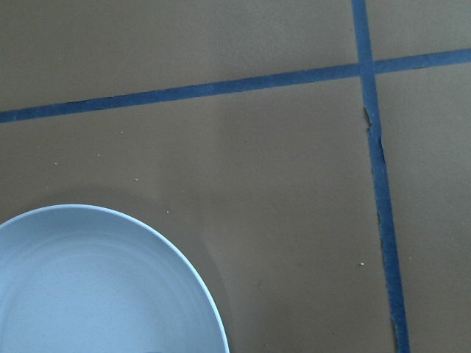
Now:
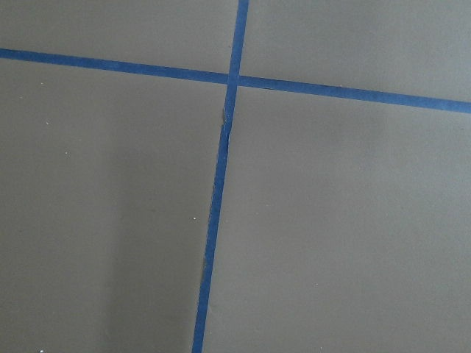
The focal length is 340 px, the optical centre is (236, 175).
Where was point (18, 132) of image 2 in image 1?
[102, 199]
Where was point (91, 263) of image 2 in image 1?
out of view
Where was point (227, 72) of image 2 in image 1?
[357, 61]
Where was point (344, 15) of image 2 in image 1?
out of view
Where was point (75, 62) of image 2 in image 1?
[159, 97]
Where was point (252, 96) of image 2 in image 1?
[399, 82]
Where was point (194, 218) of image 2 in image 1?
[362, 264]
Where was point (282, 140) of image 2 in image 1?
[457, 130]
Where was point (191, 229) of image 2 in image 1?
[362, 282]
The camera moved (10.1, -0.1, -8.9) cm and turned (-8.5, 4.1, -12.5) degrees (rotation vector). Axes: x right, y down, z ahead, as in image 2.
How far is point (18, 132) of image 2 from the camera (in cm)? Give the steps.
Same point in image 1: (102, 199)
Lens distortion: small
Corrected for the turn = (102, 199) rotated by (8.5, -4.1, 12.5) degrees = (76, 115)
Disparity in x = 76 − 18 = 58 px
Pixels from centre = 76 − 236 = -160 px
Depth = (focal length × move right − pixels from centre × move ahead) / disparity = (340 × 10.1 − (-160) × (-8.9)) / 58 = (3434 − 1424) / 58 = 2010 / 58 = 34.7 cm
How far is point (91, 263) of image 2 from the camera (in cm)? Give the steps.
Same point in image 1: out of view, so can't triangulate
Depth by eye ≈ 34.5 cm
